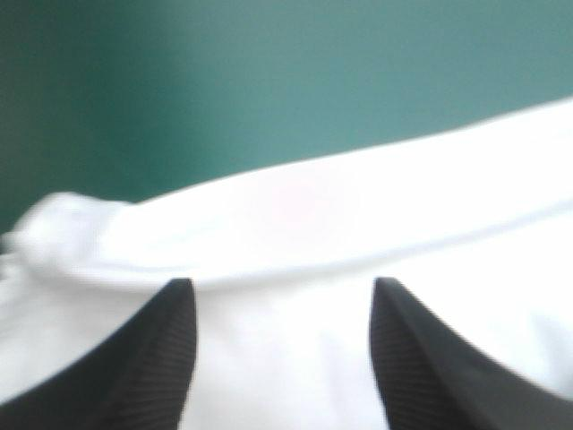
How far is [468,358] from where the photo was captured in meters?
0.08

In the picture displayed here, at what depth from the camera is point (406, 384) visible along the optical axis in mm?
91

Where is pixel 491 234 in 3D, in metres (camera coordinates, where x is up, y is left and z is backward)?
(-0.022, -0.111, -0.238)

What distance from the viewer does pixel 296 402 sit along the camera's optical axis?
0.22 metres

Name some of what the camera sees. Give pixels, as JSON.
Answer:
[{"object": "white T-shirt", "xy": [295, 207]}]

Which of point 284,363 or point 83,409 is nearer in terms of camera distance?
point 83,409

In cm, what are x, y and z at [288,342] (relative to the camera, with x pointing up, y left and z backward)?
(-7.7, -0.3, -22.7)

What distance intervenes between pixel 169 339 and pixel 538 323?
213 millimetres

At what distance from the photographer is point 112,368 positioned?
75mm

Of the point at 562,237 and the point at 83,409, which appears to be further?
the point at 562,237

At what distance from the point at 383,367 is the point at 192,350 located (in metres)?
0.05

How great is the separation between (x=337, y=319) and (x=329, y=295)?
1.3cm

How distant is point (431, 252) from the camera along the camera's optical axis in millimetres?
237

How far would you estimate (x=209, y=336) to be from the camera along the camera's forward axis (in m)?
0.23

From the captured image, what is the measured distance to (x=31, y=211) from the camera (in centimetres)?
23.3

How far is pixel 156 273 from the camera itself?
9.02 inches

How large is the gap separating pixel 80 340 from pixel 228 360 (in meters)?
0.08

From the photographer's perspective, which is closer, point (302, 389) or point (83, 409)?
point (83, 409)
